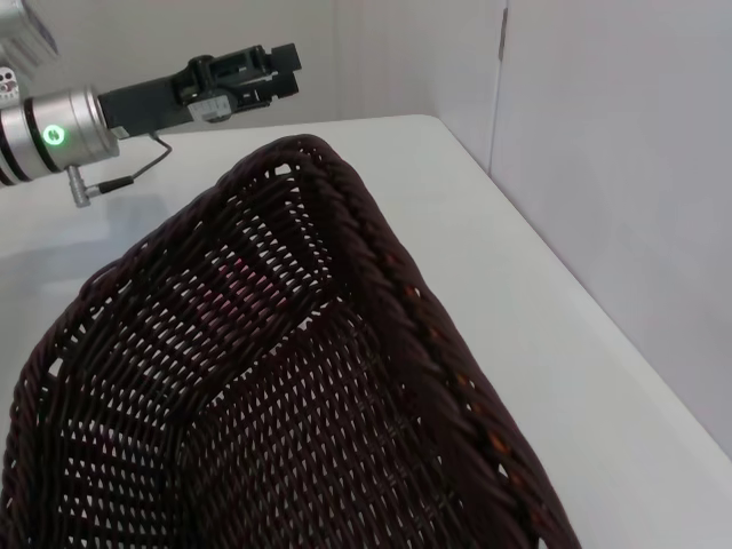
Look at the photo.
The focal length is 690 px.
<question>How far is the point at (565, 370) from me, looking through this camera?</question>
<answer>Approx. 49.6 centimeters.</answer>
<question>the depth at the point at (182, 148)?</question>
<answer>Approx. 81.3 centimeters.</answer>
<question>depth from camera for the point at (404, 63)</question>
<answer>Approx. 96.7 centimeters.</answer>
